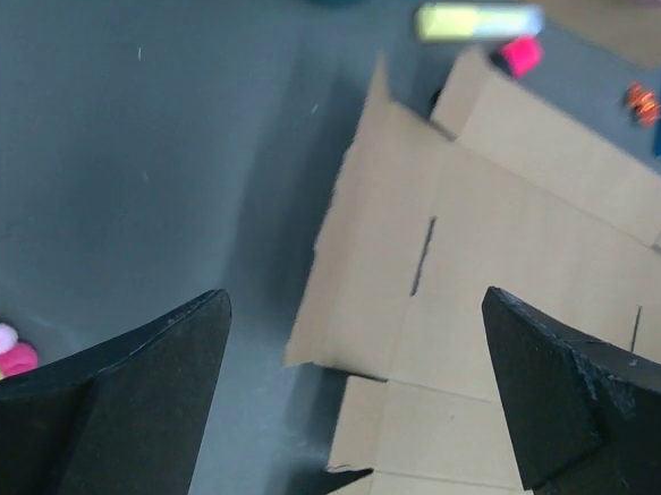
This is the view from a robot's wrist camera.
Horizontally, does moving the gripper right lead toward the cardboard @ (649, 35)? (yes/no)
yes
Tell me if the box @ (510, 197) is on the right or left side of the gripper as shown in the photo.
right
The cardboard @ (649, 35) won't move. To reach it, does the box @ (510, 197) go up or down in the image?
up
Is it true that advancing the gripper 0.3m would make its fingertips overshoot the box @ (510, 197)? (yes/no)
yes
